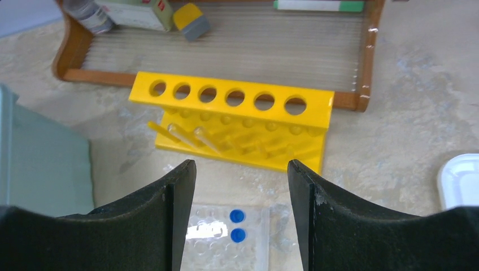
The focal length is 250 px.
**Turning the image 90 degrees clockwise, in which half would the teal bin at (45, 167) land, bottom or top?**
top

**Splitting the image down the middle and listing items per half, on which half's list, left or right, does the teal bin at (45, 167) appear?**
left

